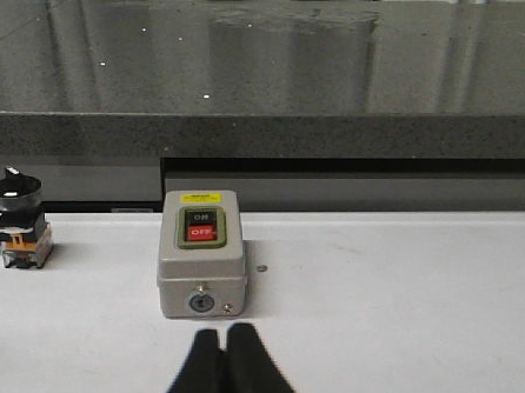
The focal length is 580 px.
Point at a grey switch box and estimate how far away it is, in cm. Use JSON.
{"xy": [201, 278], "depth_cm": 37.9}
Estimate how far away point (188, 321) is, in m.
0.395
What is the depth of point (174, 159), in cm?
52.3
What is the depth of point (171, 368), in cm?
35.6
